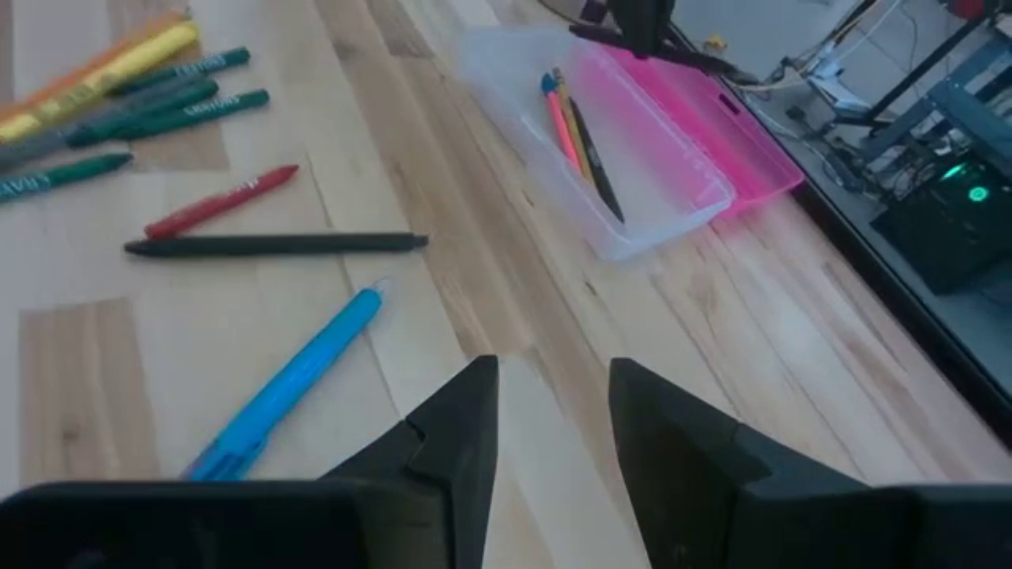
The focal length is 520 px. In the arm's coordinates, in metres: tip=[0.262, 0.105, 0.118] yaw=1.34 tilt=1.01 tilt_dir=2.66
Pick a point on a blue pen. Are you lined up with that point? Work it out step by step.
Blue pen: at (226, 459)
Where the gripper would land, going straight down: (411, 506)
Offset right in the image ≈ -0.075 m
Offset up in the image ≈ 0.009 m
Image right, in the arm's axes = (cos(yaw), sin(yaw)) = (cos(1.34), sin(1.34)) = (0.229, 0.973)
Image up, in the arm's axes = (-sin(yaw), cos(yaw)) = (-0.973, 0.229)
Move = offset right × image right + offset up × image up = -0.075 × (0.229, 0.973) + 0.009 × (-0.973, 0.229) = (-0.026, -0.071) m
New position = tip + move = (0.262, 0.105) + (-0.026, -0.071) = (0.236, 0.034) m
Length of the move = √((-0.026)² + (-0.071)²) = 0.076 m
Lined up (within 0.02 m)? 0.076 ≥ 0.02, so no
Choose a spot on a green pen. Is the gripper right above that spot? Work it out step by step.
Green pen: at (37, 182)
Where the gripper would land, going straight down: (411, 506)
Offset right in the image ≈ -0.190 m
Offset up in the image ≈ 0.126 m
Image right, in the arm's axes = (cos(yaw), sin(yaw)) = (cos(1.34), sin(1.34)) = (0.229, 0.973)
Image up, in the arm's axes = (-sin(yaw), cos(yaw)) = (-0.973, 0.229)
Move = offset right × image right + offset up × image up = -0.190 × (0.229, 0.973) + 0.126 × (-0.973, 0.229) = (-0.166, -0.156) m
New position = tip + move = (0.262, 0.105) + (-0.166, -0.156) = (0.096, -0.051) m
Length of the move = √((-0.166)² + (-0.156)²) = 0.228 m
Lined up (within 0.02 m)? 0.228 ≥ 0.02, so no
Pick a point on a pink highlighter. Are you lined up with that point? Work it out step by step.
Pink highlighter: at (549, 86)
Where the gripper would land, going straight down: (411, 506)
Offset right in the image ≈ 0.078 m
Offset up in the image ≈ 0.337 m
Image right, in the arm's axes = (cos(yaw), sin(yaw)) = (cos(1.34), sin(1.34)) = (0.229, 0.973)
Image up, in the arm's axes = (-sin(yaw), cos(yaw)) = (-0.973, 0.229)
Move = offset right × image right + offset up × image up = 0.078 × (0.229, 0.973) + 0.337 × (-0.973, 0.229) = (-0.310, 0.153) m
New position = tip + move = (0.262, 0.105) + (-0.310, 0.153) = (-0.048, 0.258) m
Length of the move = √((-0.310)² + 0.153²) = 0.346 m
Lined up (within 0.02 m)? 0.346 ≥ 0.02, so no
